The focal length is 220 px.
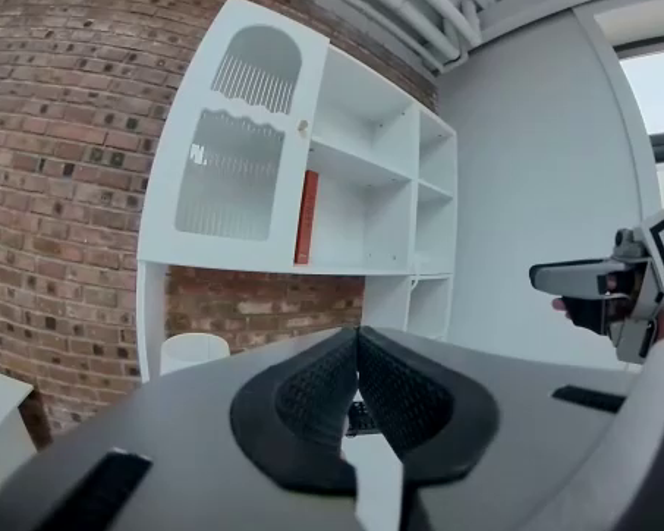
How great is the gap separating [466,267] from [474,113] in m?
0.95

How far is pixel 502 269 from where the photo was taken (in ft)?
3.08

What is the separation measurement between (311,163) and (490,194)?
975 mm

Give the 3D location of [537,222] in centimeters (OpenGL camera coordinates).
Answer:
(96.5, 16.9, -77.5)

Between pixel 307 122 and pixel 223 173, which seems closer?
pixel 223 173

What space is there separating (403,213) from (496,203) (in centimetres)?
67.6

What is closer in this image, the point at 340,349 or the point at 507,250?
the point at 340,349

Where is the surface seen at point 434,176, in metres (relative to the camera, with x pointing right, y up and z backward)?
(0.477, 0.407, -0.903)

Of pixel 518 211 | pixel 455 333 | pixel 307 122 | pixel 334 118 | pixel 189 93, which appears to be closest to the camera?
pixel 189 93

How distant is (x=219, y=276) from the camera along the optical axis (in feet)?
2.28

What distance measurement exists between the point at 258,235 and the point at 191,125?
0.848 ft

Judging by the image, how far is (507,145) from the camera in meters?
0.84

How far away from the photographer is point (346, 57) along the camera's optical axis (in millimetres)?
488

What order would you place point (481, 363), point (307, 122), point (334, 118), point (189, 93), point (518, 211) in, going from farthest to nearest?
point (518, 211), point (334, 118), point (307, 122), point (189, 93), point (481, 363)

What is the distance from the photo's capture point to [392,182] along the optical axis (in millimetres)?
740

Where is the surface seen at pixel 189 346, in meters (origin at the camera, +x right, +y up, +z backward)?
(-0.246, -0.146, -0.355)

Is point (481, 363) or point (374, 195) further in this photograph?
point (374, 195)

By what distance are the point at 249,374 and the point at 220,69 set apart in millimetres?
561

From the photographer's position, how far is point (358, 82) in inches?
23.31

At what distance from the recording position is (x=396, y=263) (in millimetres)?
732

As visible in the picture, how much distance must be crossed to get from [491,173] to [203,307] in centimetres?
144.7

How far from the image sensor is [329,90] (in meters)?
0.65

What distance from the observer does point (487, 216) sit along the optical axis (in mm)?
989
